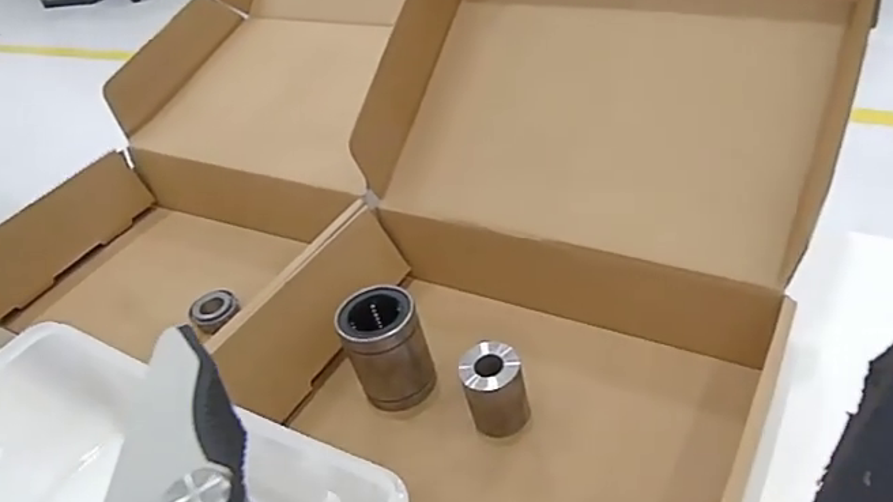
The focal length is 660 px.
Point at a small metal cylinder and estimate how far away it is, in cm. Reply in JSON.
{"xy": [383, 339], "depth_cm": 39.9}
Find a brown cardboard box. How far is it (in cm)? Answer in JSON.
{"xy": [613, 210], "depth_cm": 44.0}
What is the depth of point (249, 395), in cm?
42.3
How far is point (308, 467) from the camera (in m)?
0.33
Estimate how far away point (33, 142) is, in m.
2.38
